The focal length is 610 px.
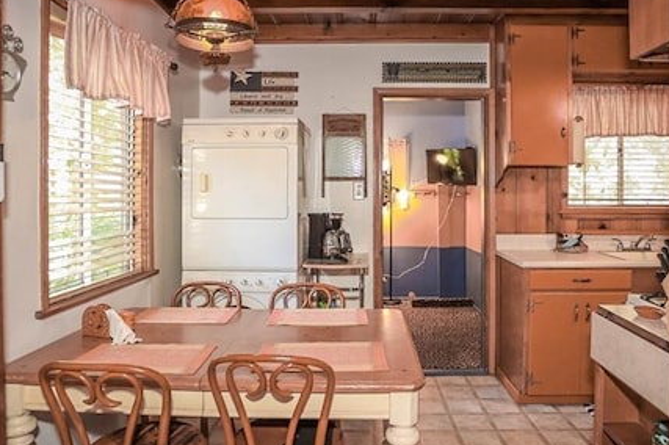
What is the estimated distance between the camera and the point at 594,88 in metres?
4.31

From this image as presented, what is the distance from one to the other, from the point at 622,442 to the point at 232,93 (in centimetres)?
352

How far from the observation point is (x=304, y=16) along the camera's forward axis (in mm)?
4377

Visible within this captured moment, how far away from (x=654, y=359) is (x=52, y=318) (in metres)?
2.11

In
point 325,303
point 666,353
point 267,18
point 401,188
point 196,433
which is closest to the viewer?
point 666,353

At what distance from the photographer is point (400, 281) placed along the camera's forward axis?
8.04 m

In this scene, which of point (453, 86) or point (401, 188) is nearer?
point (453, 86)

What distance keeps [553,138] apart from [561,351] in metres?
1.41

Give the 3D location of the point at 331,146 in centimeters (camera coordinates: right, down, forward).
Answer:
(-2, -56, 455)

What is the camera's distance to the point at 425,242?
8027 mm

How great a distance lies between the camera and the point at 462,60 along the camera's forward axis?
180 inches

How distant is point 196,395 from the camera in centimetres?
185

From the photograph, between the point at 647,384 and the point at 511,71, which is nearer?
the point at 647,384

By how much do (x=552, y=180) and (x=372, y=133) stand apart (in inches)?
53.3

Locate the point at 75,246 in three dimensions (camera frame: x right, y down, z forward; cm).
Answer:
(-112, 11, 268)

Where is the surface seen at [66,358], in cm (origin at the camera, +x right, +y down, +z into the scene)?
(-89, 45, 204)

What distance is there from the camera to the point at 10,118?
2136mm

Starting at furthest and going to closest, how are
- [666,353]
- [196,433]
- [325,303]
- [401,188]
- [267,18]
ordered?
[401,188]
[267,18]
[325,303]
[196,433]
[666,353]

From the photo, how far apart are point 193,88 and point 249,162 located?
40.6 inches

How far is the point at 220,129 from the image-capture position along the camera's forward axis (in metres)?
3.80

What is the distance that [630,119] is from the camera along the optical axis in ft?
14.2

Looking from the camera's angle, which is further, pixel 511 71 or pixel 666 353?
pixel 511 71

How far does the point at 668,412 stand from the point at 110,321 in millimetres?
1880
